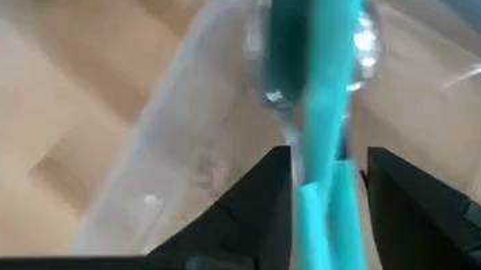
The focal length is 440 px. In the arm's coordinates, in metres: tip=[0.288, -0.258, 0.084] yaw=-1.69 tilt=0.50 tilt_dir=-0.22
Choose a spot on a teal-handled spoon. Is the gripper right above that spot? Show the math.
Teal-handled spoon: pixel (328, 87)
Going straight down, the gripper lands at: (314, 157)
Gap right in the image ~ 0.005 m
Gap up in the image ~ 0.026 m
Image right, in the arm's axes = (cos(yaw), sin(yaw)) = (cos(-1.69), sin(-1.69)) = (-0.119, -0.993)
Image up, in the arm's axes = (-sin(yaw), cos(yaw)) = (0.993, -0.119)
Move = gap right * image right + gap up * image up = 0.005 * (-0.119, -0.993) + 0.026 * (0.993, -0.119) = (0.025, -0.008) m
New position = tip + move = (0.288, -0.258) + (0.025, -0.008) = (0.313, -0.266) m
Length of the move = sqrt(0.025**2 + (-0.008)**2) = 0.026 m
Lined up (within 0.02 m)? 0.026 >= 0.02, so no
